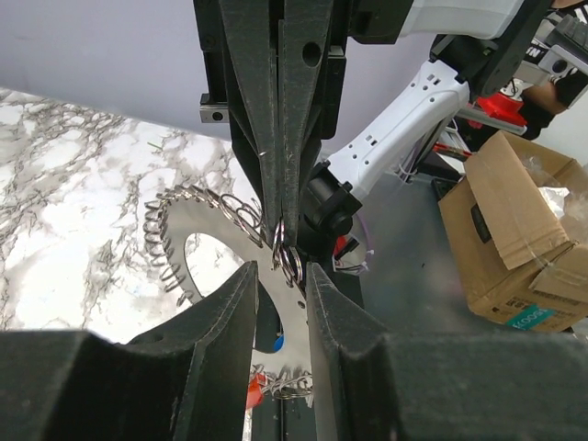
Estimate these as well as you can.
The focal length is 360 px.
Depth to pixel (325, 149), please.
80.8 centimeters
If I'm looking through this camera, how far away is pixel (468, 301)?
59.5 centimeters
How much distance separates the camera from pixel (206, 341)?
7.1 centimeters
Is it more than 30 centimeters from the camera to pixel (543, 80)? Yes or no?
yes
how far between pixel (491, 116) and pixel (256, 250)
135.6 centimeters
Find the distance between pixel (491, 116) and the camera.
126.7 centimeters
